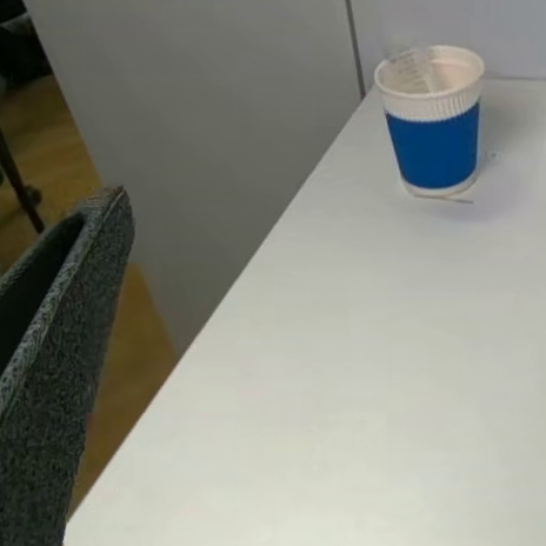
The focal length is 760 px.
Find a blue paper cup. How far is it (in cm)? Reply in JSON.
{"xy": [431, 108], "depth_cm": 53.6}
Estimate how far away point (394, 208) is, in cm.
60.4
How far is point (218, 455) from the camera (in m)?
0.424
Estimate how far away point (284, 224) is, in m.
0.607
